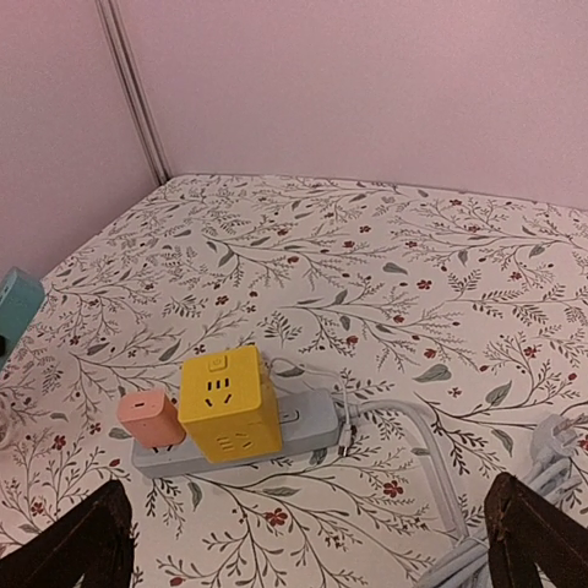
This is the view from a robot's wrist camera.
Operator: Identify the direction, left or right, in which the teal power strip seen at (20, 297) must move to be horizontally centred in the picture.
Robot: right
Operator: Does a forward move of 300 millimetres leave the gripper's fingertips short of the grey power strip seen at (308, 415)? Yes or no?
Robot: No
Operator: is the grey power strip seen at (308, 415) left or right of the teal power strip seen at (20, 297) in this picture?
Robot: right
